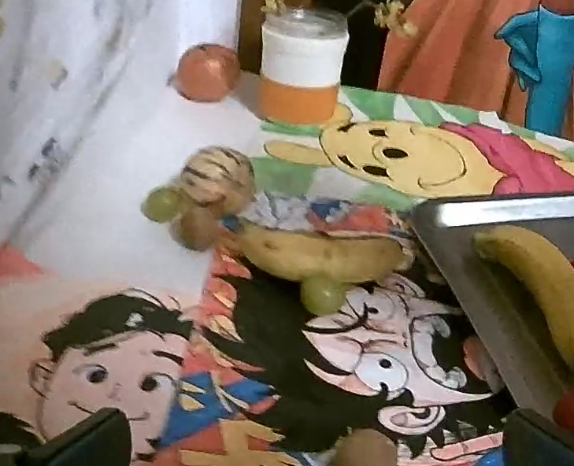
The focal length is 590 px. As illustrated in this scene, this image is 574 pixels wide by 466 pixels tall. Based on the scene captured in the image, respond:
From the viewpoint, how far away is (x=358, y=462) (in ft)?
0.744

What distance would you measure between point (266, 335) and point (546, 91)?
2.256 feet

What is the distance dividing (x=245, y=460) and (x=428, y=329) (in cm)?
14.4

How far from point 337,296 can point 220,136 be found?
242 mm

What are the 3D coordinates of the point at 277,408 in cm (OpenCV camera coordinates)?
(-0.5, 8.3, 27.0)

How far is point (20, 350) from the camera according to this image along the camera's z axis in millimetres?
278

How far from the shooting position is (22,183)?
1.023ft

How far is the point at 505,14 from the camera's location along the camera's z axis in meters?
0.754

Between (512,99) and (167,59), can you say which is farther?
(512,99)

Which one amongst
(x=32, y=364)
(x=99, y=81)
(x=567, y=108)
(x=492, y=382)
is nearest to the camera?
(x=32, y=364)

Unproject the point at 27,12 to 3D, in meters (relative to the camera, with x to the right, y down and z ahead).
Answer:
(-0.134, -0.115, 0.267)

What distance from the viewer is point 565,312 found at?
313 millimetres

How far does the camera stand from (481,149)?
1.823 ft

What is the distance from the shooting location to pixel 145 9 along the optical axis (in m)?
0.435

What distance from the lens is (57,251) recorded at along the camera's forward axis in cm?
35.1

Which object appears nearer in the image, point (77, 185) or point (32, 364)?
point (32, 364)

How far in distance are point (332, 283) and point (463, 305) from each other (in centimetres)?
8.0

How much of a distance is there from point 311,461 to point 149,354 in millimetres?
102

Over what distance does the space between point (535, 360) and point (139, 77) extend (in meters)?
0.416

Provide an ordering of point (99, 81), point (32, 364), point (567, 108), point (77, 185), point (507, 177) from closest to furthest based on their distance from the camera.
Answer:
point (32, 364) < point (99, 81) < point (77, 185) < point (507, 177) < point (567, 108)

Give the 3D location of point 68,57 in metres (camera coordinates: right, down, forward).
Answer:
(-0.135, -0.109, 0.333)

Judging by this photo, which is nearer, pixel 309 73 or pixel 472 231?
pixel 472 231

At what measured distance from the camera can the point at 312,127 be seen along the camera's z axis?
0.558 m
